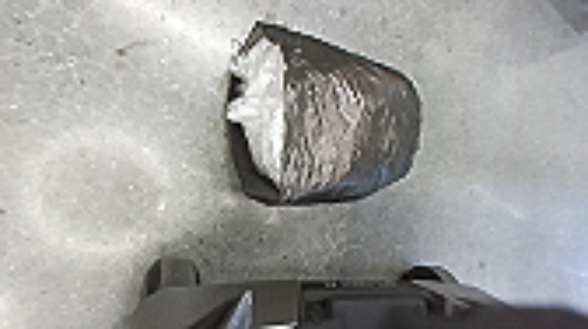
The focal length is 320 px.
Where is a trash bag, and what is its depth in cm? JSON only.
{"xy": [323, 120], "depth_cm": 47.9}
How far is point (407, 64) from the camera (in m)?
0.842
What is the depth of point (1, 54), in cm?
47.3
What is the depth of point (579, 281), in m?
1.222
